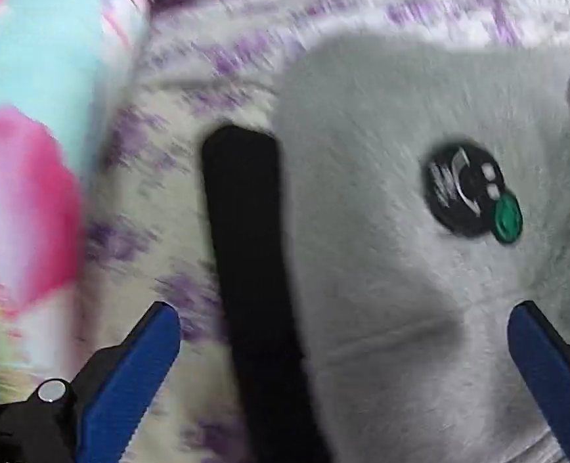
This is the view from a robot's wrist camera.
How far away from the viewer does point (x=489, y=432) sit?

108 millimeters

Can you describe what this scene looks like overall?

A grey piece of fabric with a dark round badge lies on a pale cloth with purple flowers, next to a long black strip. Something colourful in pink, white and light blue is at the left. Blue and black gripper fingers reach in from the lower edges.

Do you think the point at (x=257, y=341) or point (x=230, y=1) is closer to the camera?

the point at (x=257, y=341)

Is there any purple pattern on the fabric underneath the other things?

Yes, the pale fabric underneath has a purple floral pattern.

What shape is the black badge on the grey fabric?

The black badge is round.

